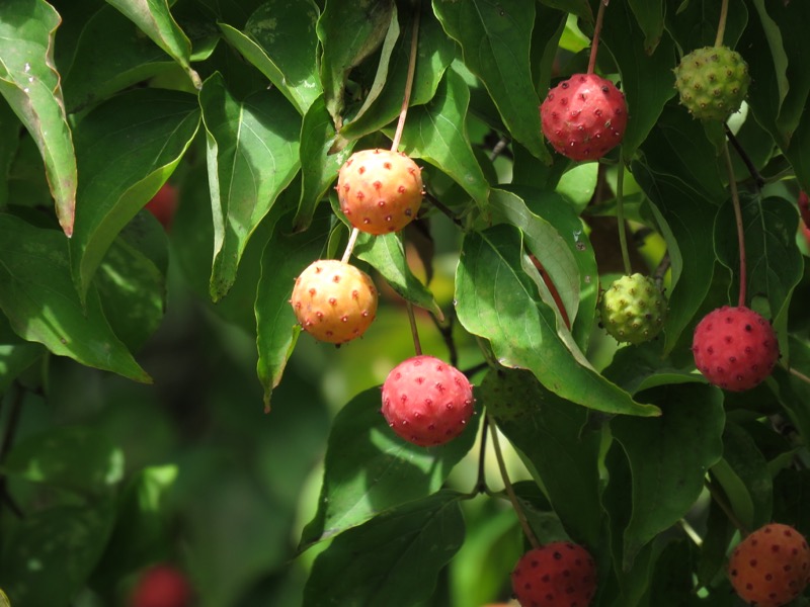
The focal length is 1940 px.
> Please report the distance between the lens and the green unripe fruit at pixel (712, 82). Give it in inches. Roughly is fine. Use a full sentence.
The distance between the lens and the green unripe fruit at pixel (712, 82) is 17 in.
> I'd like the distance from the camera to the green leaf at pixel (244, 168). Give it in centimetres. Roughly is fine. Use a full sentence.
From where the picture was taken, the green leaf at pixel (244, 168) is about 44 cm away.
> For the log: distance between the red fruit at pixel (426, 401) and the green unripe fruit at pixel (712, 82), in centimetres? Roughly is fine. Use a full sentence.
The distance of the red fruit at pixel (426, 401) from the green unripe fruit at pixel (712, 82) is about 10 cm.
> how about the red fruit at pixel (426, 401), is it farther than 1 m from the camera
no
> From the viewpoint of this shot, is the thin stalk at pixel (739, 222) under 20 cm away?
no
